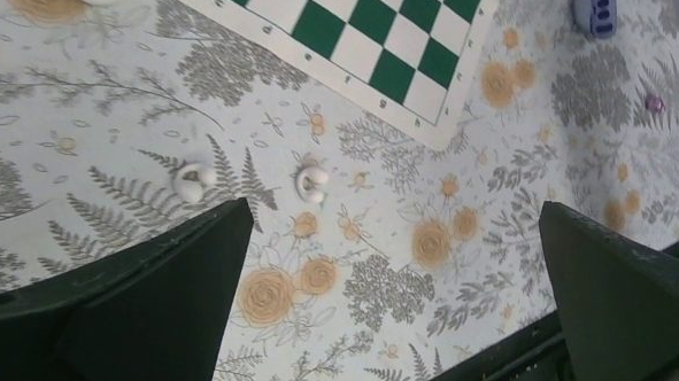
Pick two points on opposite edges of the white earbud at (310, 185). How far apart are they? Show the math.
Physical size ≈ 2.7 cm
Edges: (307, 202), (315, 166)
Size in the image = √((315 − 307)² + (202 − 166)²) = 37 px
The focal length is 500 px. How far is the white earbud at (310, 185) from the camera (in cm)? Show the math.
Depth = focal length × physical size / size in the image = 500 × 2.7 / 37 = 36.5 cm
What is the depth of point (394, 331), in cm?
39.9
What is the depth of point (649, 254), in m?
0.101
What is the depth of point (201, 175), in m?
0.325
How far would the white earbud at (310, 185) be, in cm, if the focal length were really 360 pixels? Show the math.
Depth = focal length × physical size / size in the image = 360 × 2.7 / 37 = 26.3 cm
